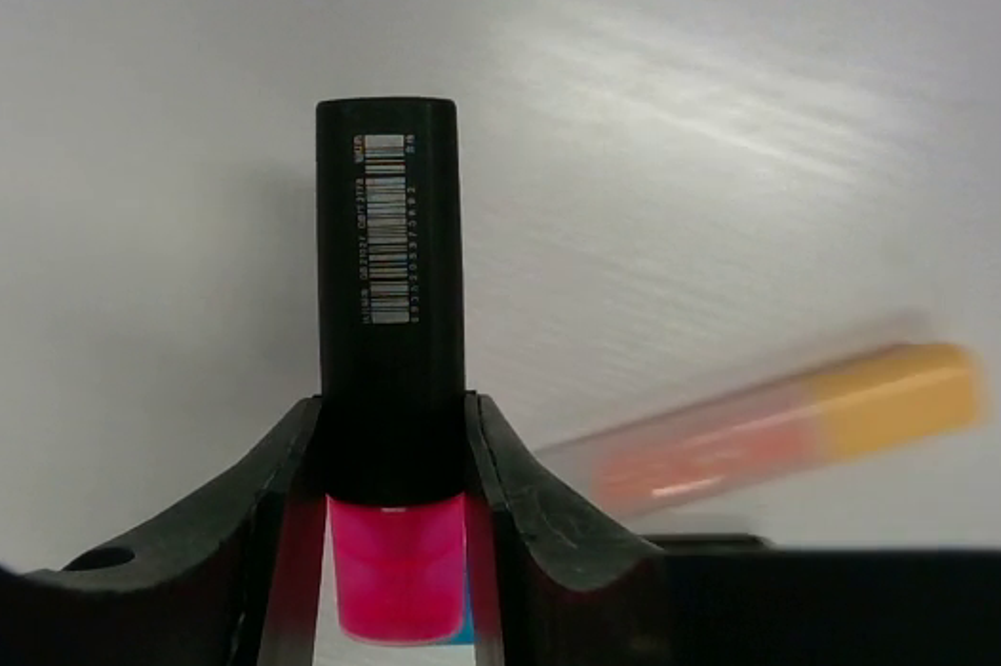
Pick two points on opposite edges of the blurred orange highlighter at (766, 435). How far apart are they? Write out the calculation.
Actual span: about 2.5 cm
Opposite edges: (752, 384), (778, 476)
Apparent span = sqrt((778 - 752)^2 + (476 - 384)^2) = 96 px
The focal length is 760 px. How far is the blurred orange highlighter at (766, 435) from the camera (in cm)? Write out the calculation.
Distance = focal length * actual span / apparent span = 760 * 2.5 / 96 = 19.8 cm
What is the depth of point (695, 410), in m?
0.21
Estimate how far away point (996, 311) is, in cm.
20.5
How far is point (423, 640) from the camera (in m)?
0.14
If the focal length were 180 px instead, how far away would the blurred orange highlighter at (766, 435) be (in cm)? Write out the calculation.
Distance = focal length * actual span / apparent span = 180 * 2.5 / 96 = 4.7 cm
